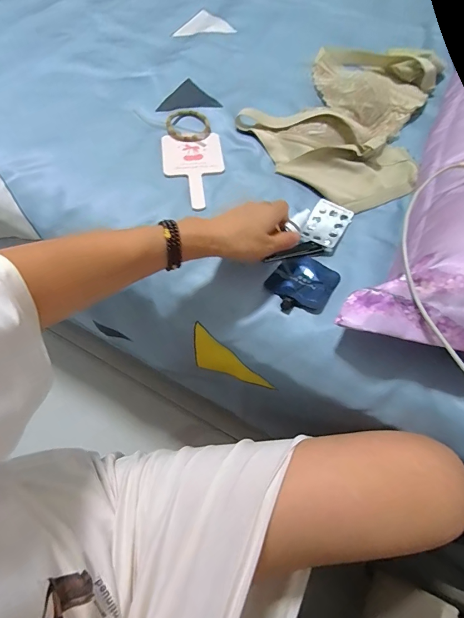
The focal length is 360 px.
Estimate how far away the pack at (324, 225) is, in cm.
46.9
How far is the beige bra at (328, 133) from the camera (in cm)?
55.2
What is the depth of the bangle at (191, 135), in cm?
55.1
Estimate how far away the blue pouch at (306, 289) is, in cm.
42.5
